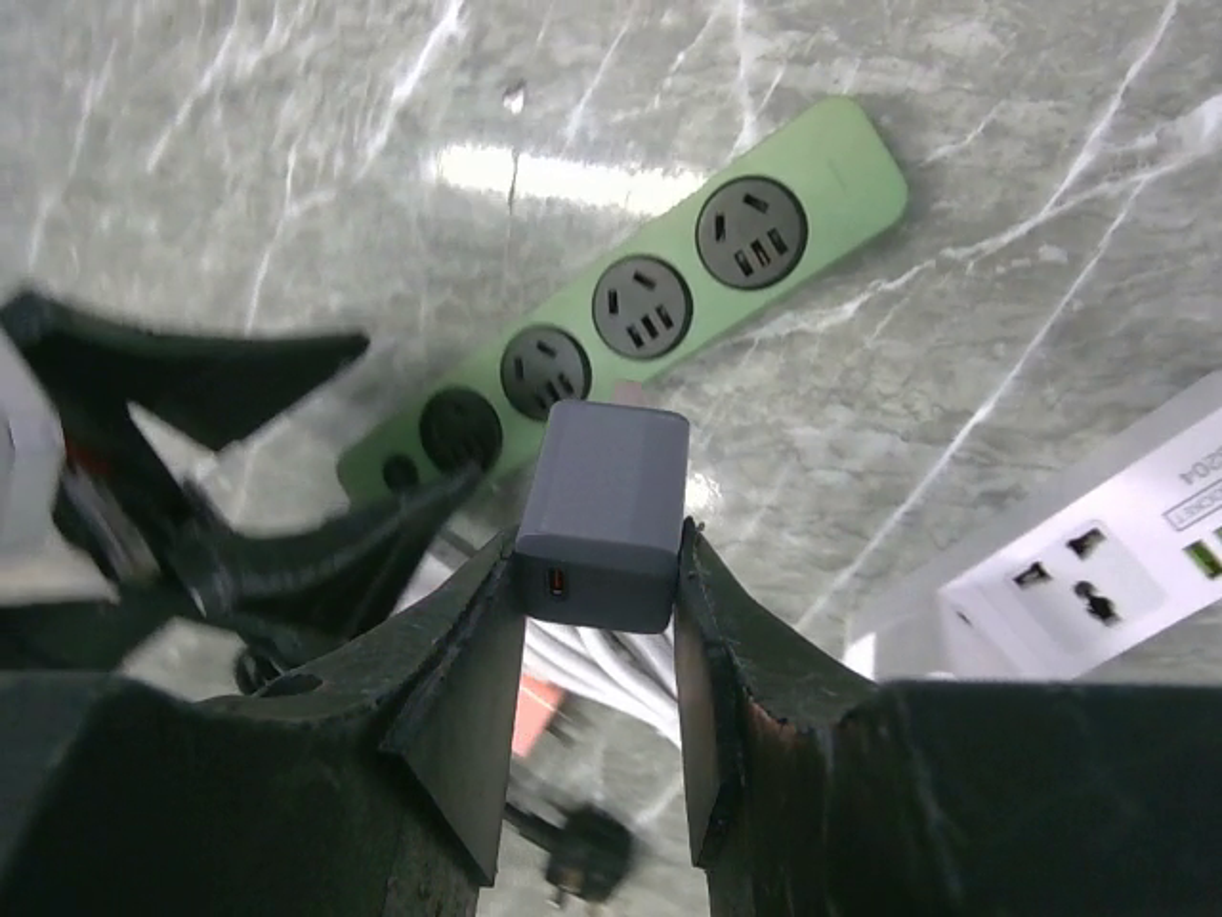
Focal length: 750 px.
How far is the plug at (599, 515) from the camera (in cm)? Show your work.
Physical size ≈ 2.7 cm
Opposite edges: (525, 507), (681, 525)
Size in pixels = √((681 - 525)² + (525 - 507)²) = 157 px
Distance = focal length × physical size / size in pixels = 750 × 2.7 / 157 = 12.9 cm
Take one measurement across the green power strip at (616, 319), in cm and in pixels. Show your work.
Physical size ≈ 4.5 cm
Opposite edges: (584, 270), (654, 375)
Size in pixels = √((654 - 584)² + (375 - 270)²) = 126 px
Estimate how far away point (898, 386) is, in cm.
26.9
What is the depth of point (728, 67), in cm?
26.4
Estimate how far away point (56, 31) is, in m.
0.356
